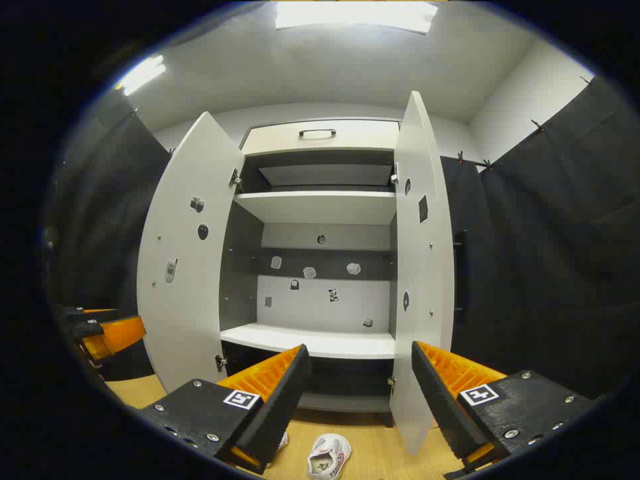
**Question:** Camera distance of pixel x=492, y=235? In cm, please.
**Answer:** 82.7 centimeters

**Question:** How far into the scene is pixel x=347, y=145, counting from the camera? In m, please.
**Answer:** 0.569 meters

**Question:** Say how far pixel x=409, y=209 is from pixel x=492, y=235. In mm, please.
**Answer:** 818 millimeters

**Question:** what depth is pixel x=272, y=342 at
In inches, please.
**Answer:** 20.4 inches

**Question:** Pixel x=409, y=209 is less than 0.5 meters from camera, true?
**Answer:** yes

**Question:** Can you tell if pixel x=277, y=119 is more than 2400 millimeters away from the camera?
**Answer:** no

